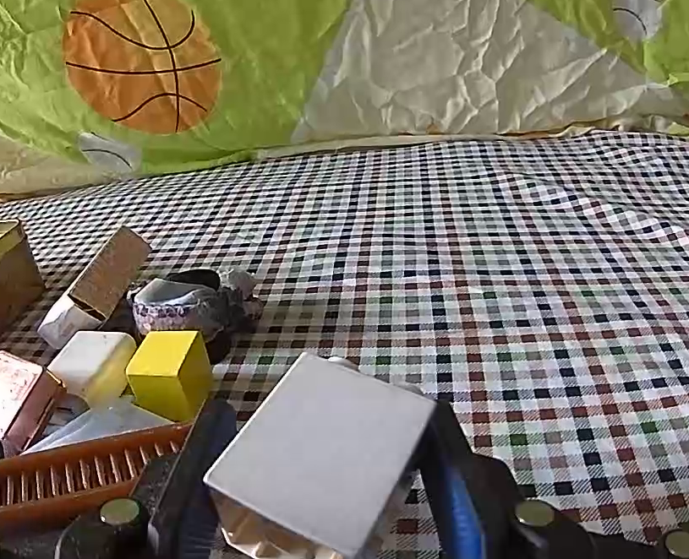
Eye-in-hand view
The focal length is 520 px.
Operator: Distance of the surface at (x=660, y=512) from the lens? [cm]
Robot: 13.8
Operator: Tell me how far into the scene the surface at (x=437, y=265) sits, measured from the camera. [cm]
Robot: 29.4
Operator: Next: the surface at (x=451, y=317) or the surface at (x=337, y=63), which is closer to the camera?
Robot: surface at (x=451, y=317)
Operator: the surface at (x=248, y=155) further than 32 centimetres from cam
Return a boolean.
Robot: True
Operator: Of the surface at (x=380, y=317) and the surface at (x=29, y=154), which is a longer way from the camera?
Robot: surface at (x=29, y=154)
Operator: How far is the surface at (x=337, y=63) from the surface at (x=29, y=154)? [cm]
Robot: 34.8
